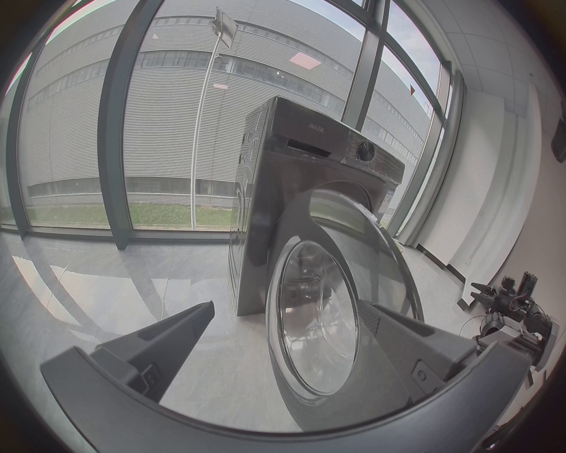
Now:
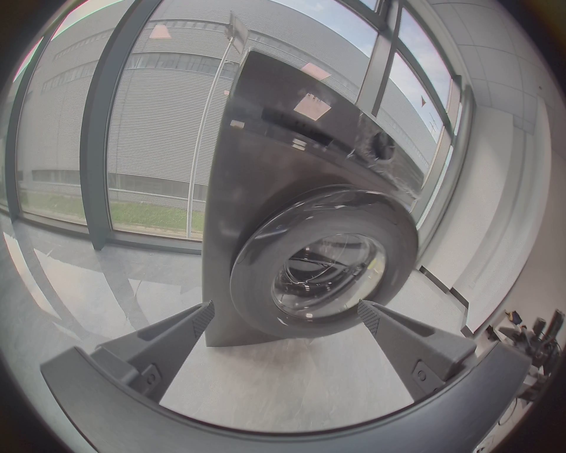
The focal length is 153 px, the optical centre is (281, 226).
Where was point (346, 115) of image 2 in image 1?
[338, 133]
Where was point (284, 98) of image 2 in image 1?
[299, 130]
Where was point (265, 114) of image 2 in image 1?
[288, 142]
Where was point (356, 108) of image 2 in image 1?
[345, 127]
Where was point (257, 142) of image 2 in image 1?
[284, 160]
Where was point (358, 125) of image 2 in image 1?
[348, 140]
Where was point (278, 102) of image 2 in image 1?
[296, 134]
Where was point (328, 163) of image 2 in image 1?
[328, 168]
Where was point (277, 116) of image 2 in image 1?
[295, 143]
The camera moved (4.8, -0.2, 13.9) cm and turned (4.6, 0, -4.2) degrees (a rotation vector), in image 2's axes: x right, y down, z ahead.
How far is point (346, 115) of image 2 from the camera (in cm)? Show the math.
Match in image 1: (338, 133)
Lens distortion: too large to triangulate
Depth ≈ 21.2 cm
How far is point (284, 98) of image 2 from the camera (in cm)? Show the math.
Match in image 1: (299, 130)
Lens distortion: too large to triangulate
Depth ≈ 17.1 cm
